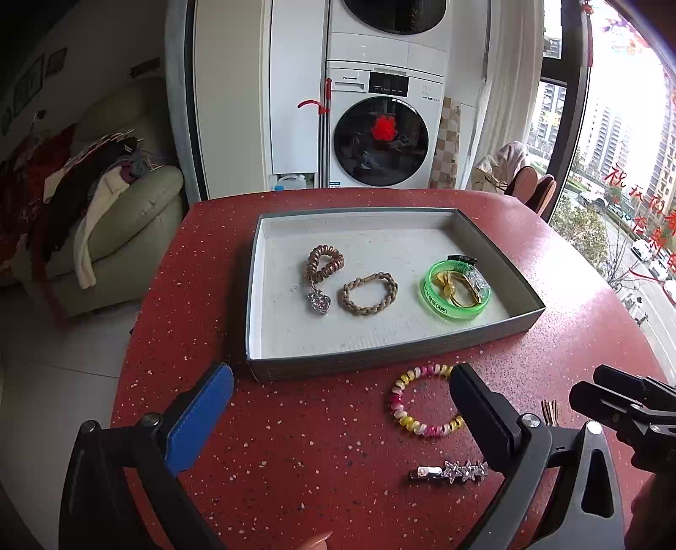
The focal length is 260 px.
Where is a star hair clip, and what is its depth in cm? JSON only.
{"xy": [452, 470], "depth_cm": 13.6}
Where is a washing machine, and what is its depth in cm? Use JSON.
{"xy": [380, 140], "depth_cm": 114.6}
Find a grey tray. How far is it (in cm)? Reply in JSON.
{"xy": [380, 360], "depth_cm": 19.5}
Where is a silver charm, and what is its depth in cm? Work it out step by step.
Location: (317, 301)
Edge pixels: (307, 293), (329, 307)
Size in pixels = sqrt((329 - 307)^2 + (307 - 293)^2) = 26 px
Real size: about 2.6 cm
Distance from the camera = focal length * real size / size in pixels = 260 * 2.6 / 26 = 26.0 cm
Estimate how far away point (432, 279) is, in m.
0.279
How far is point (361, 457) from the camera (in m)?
0.153
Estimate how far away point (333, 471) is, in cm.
14.5
